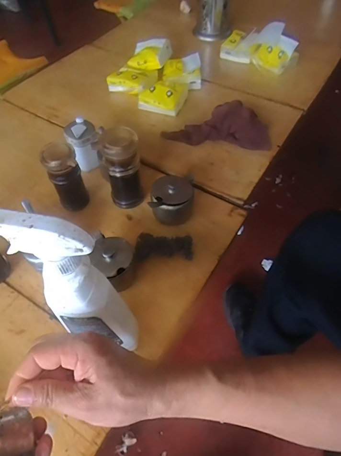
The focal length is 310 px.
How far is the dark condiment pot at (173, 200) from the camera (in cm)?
55.1
